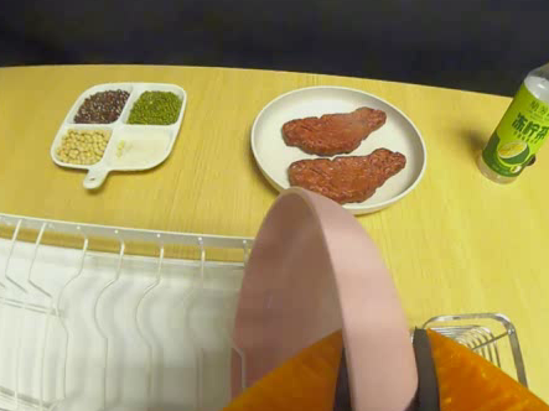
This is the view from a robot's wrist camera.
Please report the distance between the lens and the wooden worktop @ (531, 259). about 37 cm
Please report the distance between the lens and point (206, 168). about 43 cm
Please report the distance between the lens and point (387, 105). about 47 cm
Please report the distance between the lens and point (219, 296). about 34 cm
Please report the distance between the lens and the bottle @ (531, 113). about 35 cm
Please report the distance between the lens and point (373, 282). about 12 cm
